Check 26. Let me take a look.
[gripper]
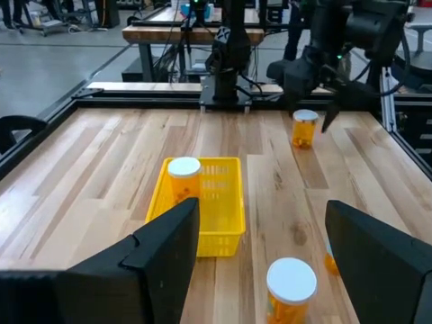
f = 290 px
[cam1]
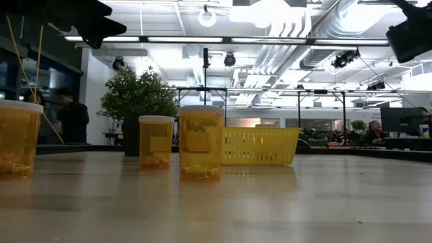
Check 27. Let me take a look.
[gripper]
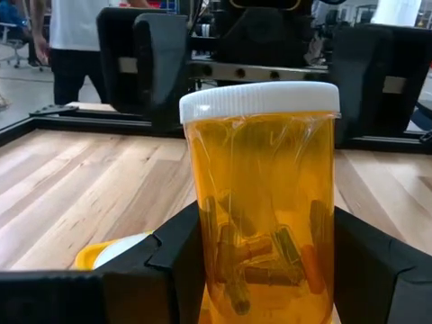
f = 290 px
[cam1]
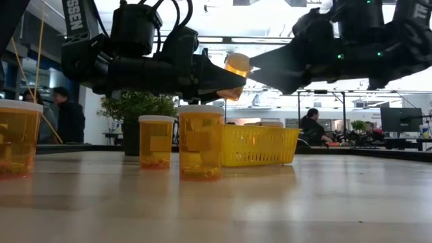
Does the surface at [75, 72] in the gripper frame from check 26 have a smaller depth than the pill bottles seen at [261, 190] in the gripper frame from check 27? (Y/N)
N
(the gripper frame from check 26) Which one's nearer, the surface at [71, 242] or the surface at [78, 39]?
surface at [71, 242]
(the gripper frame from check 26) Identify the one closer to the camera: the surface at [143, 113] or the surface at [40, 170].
surface at [40, 170]
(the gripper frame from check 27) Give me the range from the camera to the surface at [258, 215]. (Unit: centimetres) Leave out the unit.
7.5
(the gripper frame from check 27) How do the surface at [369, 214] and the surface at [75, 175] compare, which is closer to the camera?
surface at [369, 214]
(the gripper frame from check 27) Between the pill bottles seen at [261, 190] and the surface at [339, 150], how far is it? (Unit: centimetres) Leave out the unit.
47.3
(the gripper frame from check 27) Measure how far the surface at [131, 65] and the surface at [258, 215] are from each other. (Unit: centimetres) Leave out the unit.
14.0
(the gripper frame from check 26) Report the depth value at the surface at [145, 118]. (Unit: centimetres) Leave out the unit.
69.0
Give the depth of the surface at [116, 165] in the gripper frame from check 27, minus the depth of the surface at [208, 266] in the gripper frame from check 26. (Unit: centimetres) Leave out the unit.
7.2
